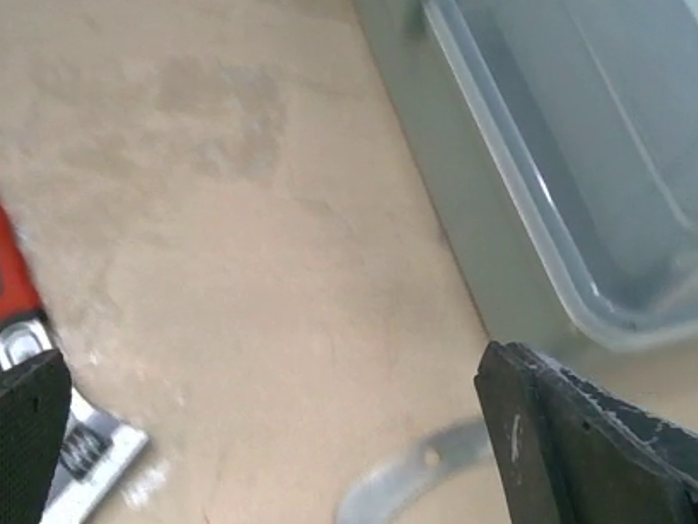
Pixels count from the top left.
I want to know how far the point at x=55, y=50 is from the camera. In cm, please.
=> Maybe 41.7 centimetres.
So how far away from us is the point at x=153, y=199 in this picture, in cm?
=> It's about 38.3 centimetres away.
Estimate the true distance between the point at x=55, y=50 and the point at x=317, y=471. In cm, please.
=> Looks like 28.0 centimetres.
Would the point at x=548, y=110 be more than 10 centimetres from the camera in this shot? Yes or no?
=> yes
